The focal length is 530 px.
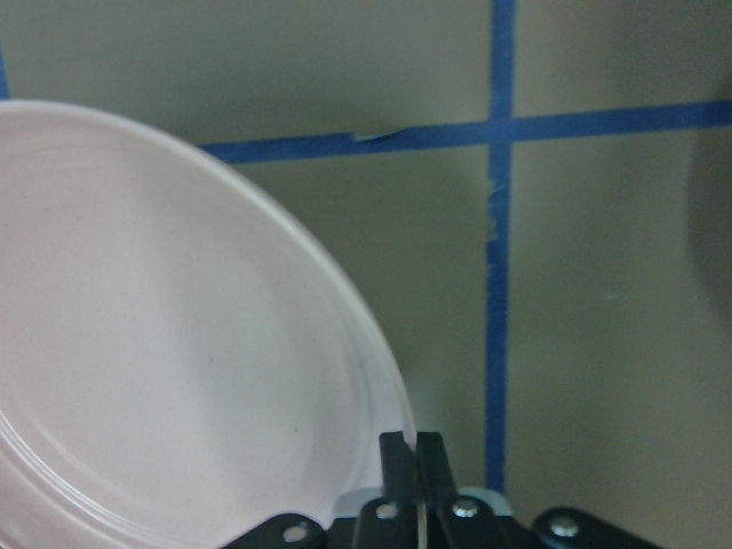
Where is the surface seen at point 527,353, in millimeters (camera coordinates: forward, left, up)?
(253, -75, -38)

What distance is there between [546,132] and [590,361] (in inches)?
4.29

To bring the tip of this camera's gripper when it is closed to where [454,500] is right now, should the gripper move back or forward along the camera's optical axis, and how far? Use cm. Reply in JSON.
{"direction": "back", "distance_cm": 4.3}

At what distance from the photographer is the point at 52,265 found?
0.186 m

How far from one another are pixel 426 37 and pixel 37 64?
18.0 cm

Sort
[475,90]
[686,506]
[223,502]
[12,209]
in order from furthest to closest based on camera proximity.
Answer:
[686,506] > [475,90] > [223,502] > [12,209]

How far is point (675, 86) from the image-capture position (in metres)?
0.220

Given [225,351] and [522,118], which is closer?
[225,351]

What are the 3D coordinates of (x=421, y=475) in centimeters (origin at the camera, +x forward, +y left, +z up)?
(13.7, -1.3, -5.2)

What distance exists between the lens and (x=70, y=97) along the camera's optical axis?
0.806ft

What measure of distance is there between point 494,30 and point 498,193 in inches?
2.68

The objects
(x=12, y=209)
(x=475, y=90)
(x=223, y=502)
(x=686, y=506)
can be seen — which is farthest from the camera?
(x=686, y=506)

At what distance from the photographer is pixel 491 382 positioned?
25.2 centimetres

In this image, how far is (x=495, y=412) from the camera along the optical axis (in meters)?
0.257

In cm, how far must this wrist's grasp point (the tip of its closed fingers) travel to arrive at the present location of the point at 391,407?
1.8

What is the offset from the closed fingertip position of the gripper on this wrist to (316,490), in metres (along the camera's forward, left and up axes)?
(0.034, 0.032, -0.021)

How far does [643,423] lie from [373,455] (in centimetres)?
14.5

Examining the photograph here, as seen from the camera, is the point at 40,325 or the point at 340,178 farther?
the point at 340,178

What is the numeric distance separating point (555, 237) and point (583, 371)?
0.070 metres

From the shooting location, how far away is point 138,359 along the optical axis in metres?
0.195

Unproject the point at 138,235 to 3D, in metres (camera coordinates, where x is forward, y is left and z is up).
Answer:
(0.180, 0.079, 0.013)

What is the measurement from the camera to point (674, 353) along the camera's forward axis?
0.241 metres

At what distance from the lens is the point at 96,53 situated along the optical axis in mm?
240

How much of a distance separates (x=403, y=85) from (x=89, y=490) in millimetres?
214

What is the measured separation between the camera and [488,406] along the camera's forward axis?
25.6 centimetres

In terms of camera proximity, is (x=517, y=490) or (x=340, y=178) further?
(x=517, y=490)

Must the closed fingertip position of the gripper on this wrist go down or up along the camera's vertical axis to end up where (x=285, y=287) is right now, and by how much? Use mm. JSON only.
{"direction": "up", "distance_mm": 54}
